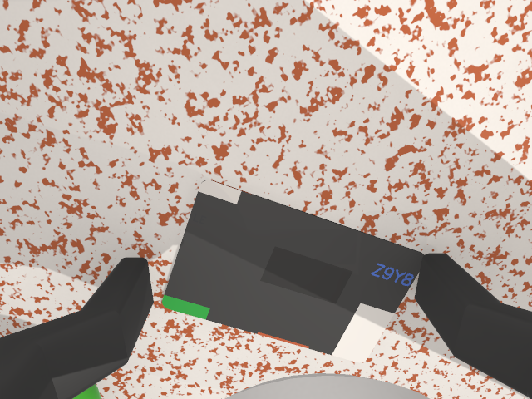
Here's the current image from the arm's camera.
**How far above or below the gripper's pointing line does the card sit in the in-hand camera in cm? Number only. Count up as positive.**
0.1

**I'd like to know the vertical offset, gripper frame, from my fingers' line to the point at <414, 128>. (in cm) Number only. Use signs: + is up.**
5.3

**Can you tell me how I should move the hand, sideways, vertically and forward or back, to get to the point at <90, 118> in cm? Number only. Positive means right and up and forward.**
(-6.1, 5.7, 0.5)

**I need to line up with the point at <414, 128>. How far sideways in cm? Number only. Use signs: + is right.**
4.1

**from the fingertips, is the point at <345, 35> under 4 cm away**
No

